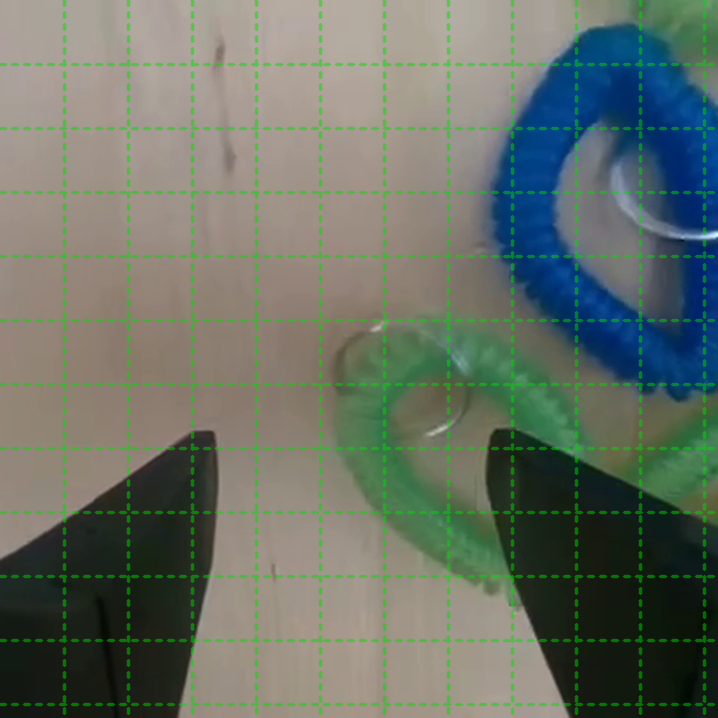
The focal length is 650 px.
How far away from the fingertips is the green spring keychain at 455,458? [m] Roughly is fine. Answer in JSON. {"result_m": 0.03}
